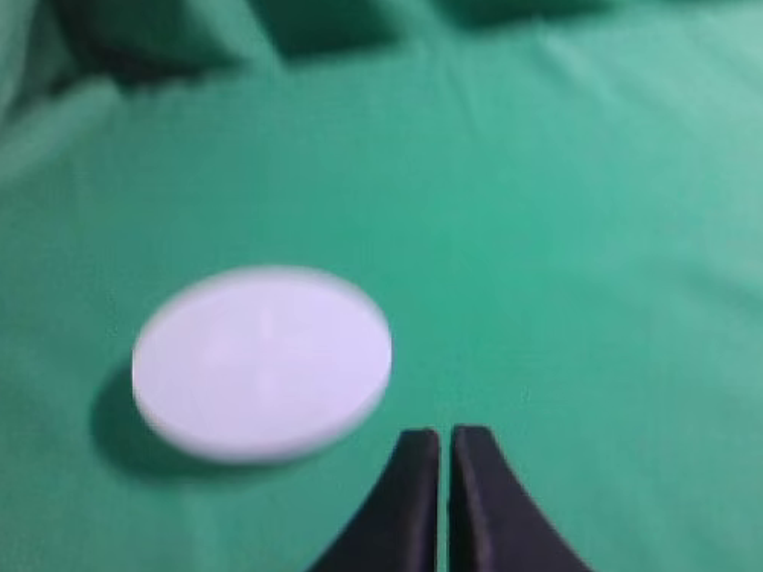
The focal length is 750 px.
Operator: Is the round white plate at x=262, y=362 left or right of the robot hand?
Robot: Left
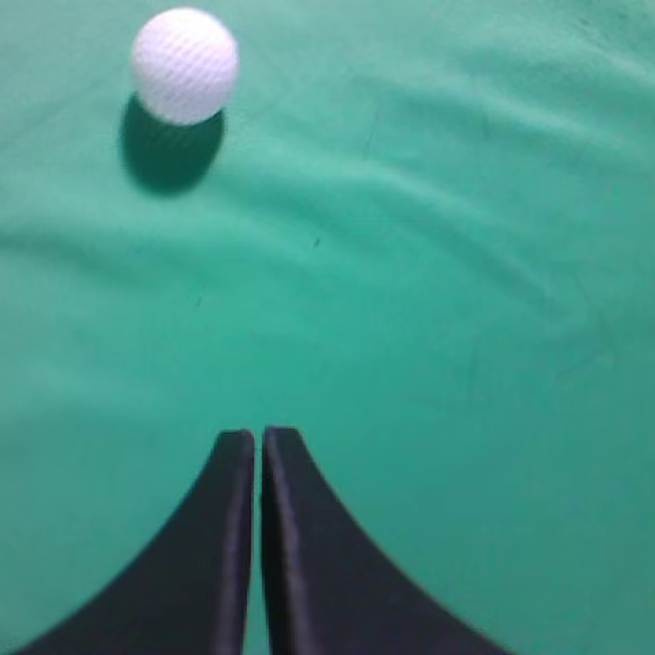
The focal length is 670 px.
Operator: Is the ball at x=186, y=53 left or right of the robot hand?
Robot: Left
